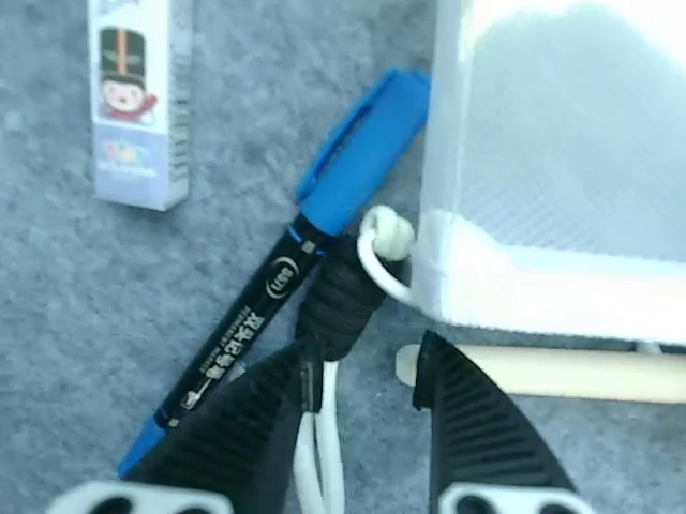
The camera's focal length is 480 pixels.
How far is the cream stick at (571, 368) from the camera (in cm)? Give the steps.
Actual span ≈ 1.2 cm
Endpoints: (570, 396), (573, 350)
Span in the image = √((573 − 570)² + (396 − 350)²) = 46 px
Depth = focal length × actual span / span in the image = 480 × 1.2 / 46 = 12.5 cm
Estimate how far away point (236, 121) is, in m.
0.115
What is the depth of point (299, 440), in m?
0.137
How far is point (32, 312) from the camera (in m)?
0.135
